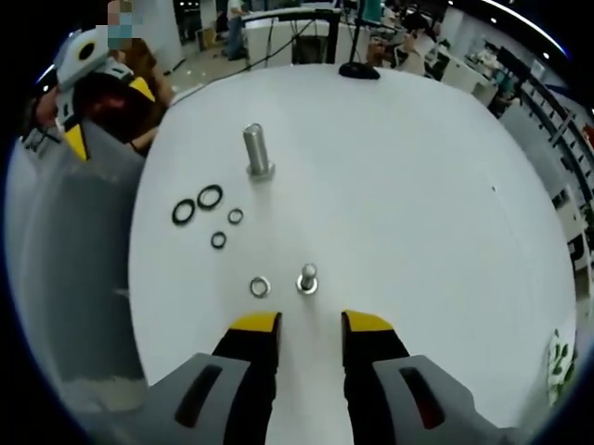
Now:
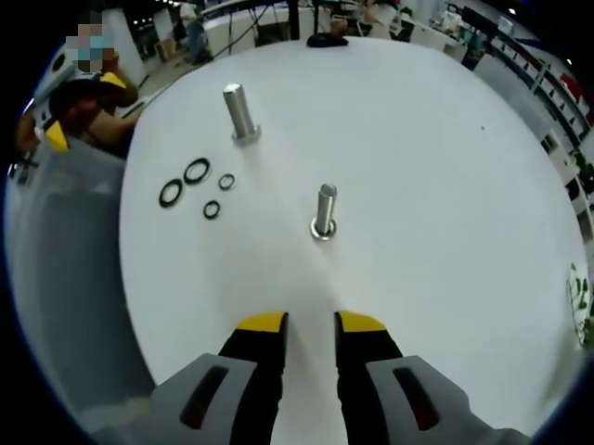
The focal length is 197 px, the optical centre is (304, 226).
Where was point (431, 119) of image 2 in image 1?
[443, 175]
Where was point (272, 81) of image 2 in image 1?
[296, 110]
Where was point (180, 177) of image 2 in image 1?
[194, 199]
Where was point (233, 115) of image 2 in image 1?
[250, 152]
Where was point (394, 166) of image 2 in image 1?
[393, 226]
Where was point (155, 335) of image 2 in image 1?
[153, 335]
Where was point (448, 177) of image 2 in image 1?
[444, 241]
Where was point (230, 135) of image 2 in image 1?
[245, 168]
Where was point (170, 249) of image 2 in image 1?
[177, 267]
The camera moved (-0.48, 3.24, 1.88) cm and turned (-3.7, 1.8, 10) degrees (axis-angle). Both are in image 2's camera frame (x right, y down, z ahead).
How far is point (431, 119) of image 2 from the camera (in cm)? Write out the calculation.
Match in image 1: (443, 175)
Lens distortion: too large to triangulate
Estimated depth: about 21.2 cm
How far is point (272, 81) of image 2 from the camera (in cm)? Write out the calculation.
Match in image 1: (296, 110)
Lens distortion: too large to triangulate
Estimated depth: about 25.0 cm
